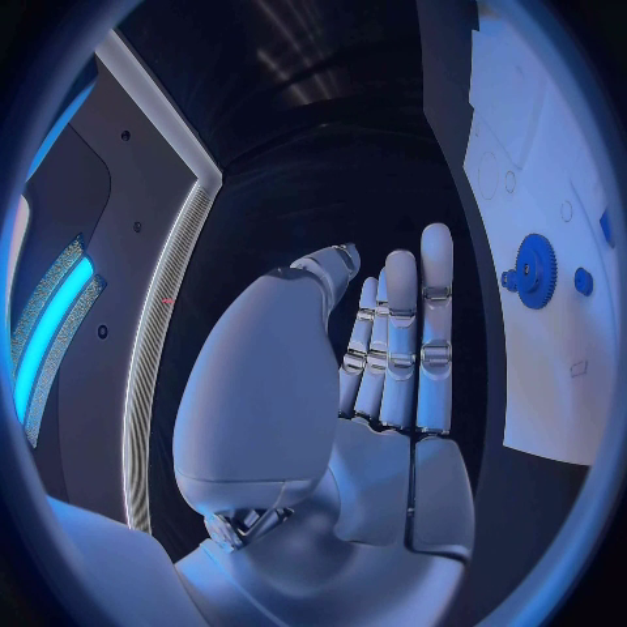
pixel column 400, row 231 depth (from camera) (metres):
0.66
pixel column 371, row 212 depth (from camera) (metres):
0.73
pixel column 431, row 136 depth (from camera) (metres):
0.72
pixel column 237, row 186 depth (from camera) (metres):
1.27
